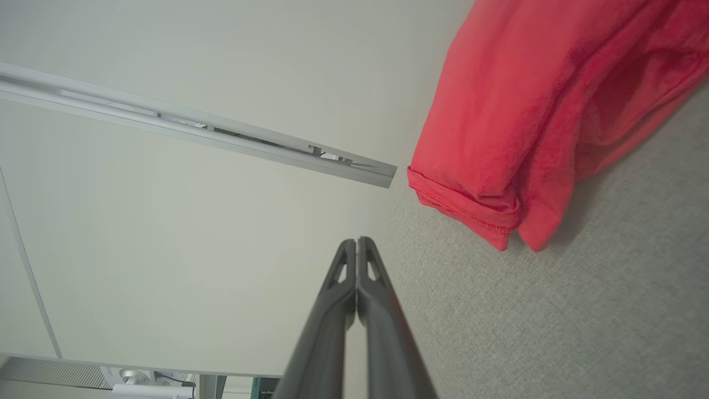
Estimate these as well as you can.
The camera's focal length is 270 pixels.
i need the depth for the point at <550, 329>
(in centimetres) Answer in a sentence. The z-distance from the camera to the point at <550, 329> is 16.3 cm.
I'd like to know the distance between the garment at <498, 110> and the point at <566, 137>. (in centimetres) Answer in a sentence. A string stretched from the garment at <498, 110> to the point at <566, 137> would measure 4.3 cm.
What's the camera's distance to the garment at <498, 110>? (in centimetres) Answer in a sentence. From the lens, the garment at <498, 110> is about 16.8 cm away.
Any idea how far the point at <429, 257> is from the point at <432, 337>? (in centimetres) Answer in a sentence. The distance separating the point at <429, 257> and the point at <432, 337> is roughly 8.0 cm.
